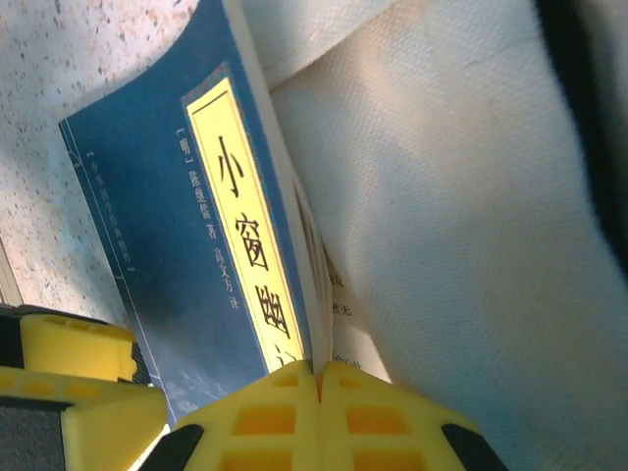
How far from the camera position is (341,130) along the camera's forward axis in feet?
0.247

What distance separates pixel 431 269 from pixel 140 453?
0.121m

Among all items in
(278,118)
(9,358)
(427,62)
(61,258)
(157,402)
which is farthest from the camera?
(61,258)

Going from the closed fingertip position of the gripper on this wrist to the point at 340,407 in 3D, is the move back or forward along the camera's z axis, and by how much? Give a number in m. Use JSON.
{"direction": "back", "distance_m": 0.024}

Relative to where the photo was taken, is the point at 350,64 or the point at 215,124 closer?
the point at 350,64

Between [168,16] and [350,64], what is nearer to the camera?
[350,64]

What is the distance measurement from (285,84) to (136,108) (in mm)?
64

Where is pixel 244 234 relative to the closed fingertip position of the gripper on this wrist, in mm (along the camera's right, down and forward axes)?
(-20, -36, 8)

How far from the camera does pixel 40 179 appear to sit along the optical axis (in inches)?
7.75

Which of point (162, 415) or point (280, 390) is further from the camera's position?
point (162, 415)

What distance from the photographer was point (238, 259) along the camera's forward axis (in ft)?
0.352

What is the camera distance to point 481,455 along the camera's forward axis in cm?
5.5

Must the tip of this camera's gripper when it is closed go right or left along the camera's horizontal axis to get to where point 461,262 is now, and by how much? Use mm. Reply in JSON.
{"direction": "right", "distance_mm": 24}

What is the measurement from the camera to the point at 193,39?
92mm

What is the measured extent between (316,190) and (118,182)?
9.5 centimetres

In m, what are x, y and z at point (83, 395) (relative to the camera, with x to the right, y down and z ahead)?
(-0.071, 0.048, 0.117)

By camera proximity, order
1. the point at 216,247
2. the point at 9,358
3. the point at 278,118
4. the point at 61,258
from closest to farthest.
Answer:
the point at 278,118
the point at 216,247
the point at 9,358
the point at 61,258

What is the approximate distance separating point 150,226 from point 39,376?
0.058 metres

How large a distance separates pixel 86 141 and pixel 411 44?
0.138 meters

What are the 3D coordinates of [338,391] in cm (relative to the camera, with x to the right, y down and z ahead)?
(0.4, 3.0, 7.5)

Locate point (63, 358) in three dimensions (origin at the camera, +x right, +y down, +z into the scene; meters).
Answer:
(-0.113, 0.053, 0.170)

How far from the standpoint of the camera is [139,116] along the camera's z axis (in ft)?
0.395

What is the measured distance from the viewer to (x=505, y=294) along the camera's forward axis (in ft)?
0.205

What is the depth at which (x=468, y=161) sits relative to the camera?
6.0 centimetres

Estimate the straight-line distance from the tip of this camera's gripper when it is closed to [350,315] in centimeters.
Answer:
1.8

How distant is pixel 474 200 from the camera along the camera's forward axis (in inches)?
2.42
